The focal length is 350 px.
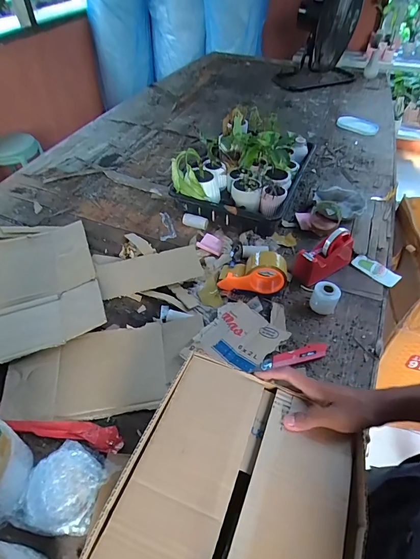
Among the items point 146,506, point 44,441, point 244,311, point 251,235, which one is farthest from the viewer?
point 251,235

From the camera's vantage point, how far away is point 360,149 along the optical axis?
53.30 inches

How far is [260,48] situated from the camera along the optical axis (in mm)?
2297

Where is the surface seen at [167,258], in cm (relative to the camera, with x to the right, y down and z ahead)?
(-10.8, -5.4, 89.0)

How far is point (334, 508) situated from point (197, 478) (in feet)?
0.527

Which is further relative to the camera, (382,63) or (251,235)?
(382,63)

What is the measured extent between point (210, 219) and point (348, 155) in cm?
66.5

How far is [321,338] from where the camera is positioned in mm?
770

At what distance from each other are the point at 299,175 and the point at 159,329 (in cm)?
65.8

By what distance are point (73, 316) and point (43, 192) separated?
1.845 feet

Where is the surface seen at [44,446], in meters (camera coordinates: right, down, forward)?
(-0.285, 0.287, 0.605)

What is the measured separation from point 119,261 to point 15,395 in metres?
0.379

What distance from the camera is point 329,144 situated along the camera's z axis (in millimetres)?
1385

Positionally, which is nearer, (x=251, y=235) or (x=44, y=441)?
(x=44, y=441)

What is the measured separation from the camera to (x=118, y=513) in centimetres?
37.8

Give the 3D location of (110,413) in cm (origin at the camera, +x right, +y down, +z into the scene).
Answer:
(-18.2, 24.5, 64.1)

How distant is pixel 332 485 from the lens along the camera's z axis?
418mm

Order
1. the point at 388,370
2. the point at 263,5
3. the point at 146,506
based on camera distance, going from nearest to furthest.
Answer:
the point at 146,506 < the point at 388,370 < the point at 263,5

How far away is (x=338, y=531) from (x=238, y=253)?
65.9 cm

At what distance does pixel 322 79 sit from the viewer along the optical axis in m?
1.814

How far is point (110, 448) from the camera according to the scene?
0.601 metres

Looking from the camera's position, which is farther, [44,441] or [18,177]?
[18,177]

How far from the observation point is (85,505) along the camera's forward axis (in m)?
0.528
